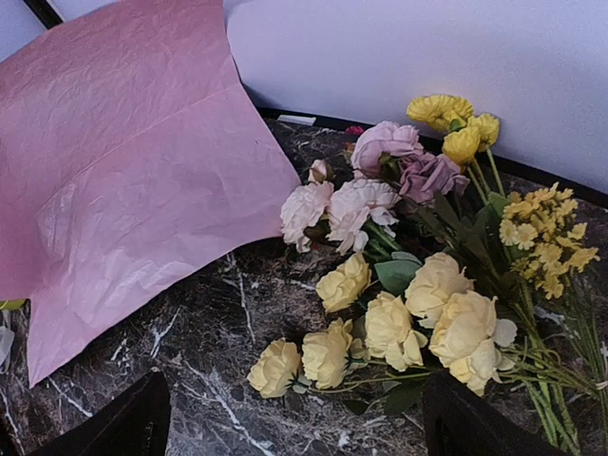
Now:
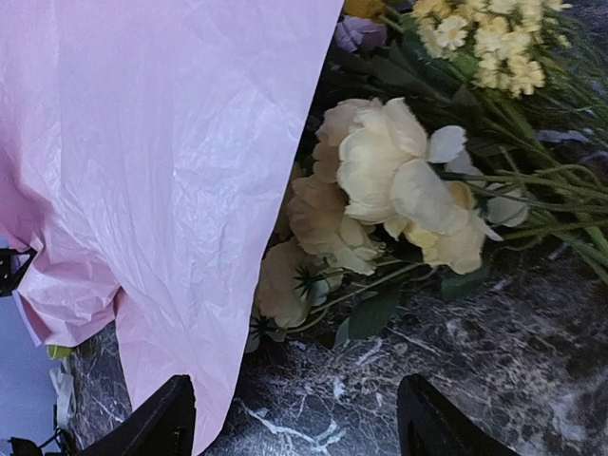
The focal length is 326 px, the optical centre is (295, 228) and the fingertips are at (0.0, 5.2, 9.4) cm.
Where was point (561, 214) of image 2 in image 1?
[530, 372]
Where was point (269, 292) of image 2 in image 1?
[327, 365]
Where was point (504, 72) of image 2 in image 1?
[539, 276]
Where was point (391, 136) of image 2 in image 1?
[484, 323]
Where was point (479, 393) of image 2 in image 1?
out of view
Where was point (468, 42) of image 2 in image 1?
[531, 249]
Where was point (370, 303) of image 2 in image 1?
[402, 392]
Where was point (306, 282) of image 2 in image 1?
[349, 361]
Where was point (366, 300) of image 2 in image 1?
[395, 388]
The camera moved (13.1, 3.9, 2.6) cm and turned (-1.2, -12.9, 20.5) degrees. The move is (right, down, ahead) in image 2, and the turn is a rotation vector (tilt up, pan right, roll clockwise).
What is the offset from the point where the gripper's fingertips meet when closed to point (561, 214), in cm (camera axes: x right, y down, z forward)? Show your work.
Match in image 1: (530, 372)
Lens distortion: too large to triangulate
Estimated depth ≈ 13.5 cm
Right of the camera ≈ 14.4 cm
Down from the camera ≈ -0.8 cm
Offset = (right, down, depth) - fingertips = (14.4, -0.8, 13.5) - (0.0, 5.2, 9.4) = (14.4, -6.0, 4.1) cm
Between the fingers? no
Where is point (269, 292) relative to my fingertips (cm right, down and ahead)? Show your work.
Match in image 1: (327, 365)
Lens distortion: small
With the camera's turn undone = (327, 365) rotated by (1.2, 12.9, -20.5) degrees = (451, 331)
Disparity in x = 451 - 269 = 182 px
Pixels from centre = 451 - 295 = 156 px
Depth = (focal length × move right - pixels from centre × move ahead) / disparity = (326 × 13.1 - 156 × 2.6) / 182 = (4270.6 - 405.6) / 182 = 3865 / 182 = 21.2 cm
Right of the camera = (x - centre x) × depth / focal length = (269 - 295) × 21.2 / 326 = -1.7 cm
Down from the camera = (y - centre y) × depth / focal length = (292 - 228) × 21.2 / 326 = 4.2 cm
Offset = (right, down, depth) - fingertips = (-1.7, 4.2, 21.2) - (0.0, 5.2, 9.4) = (-1.7, -1.0, 11.8) cm
Between the fingers? no
